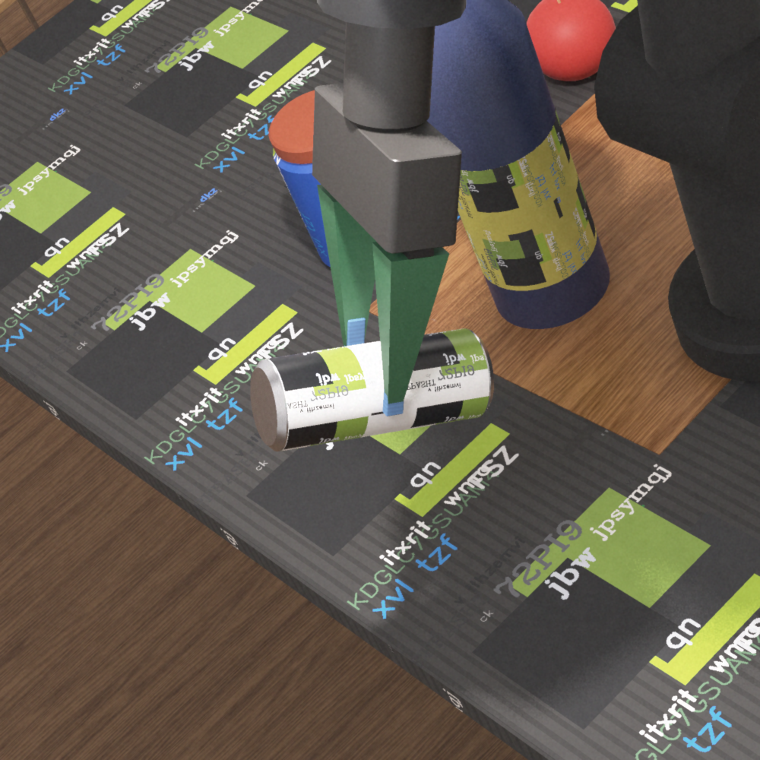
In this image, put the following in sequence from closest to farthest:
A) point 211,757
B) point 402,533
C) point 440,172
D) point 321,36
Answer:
point 440,172 < point 402,533 < point 321,36 < point 211,757

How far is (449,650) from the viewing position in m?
1.285

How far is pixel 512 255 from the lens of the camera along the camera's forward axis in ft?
4.628

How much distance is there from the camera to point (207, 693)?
8.223ft

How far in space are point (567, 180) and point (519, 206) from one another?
0.042 metres

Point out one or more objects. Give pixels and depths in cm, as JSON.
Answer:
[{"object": "can", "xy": [356, 391], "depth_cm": 112.9}]

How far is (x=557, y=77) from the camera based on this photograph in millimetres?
1631

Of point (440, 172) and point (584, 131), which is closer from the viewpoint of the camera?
point (440, 172)

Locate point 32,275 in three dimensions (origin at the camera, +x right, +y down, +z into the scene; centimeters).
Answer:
(-29.6, -8.9, 171.0)

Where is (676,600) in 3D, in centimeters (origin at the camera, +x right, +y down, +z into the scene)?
(18.5, 13.7, 125.4)

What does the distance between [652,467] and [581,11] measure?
44.4 cm

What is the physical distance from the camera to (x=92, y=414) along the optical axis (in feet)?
5.115

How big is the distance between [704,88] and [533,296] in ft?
0.896

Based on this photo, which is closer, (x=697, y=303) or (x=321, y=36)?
(x=697, y=303)

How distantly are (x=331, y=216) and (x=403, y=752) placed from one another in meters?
1.322

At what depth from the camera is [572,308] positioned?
1449 mm

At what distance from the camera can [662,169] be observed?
60.58 inches

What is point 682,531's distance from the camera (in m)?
1.290
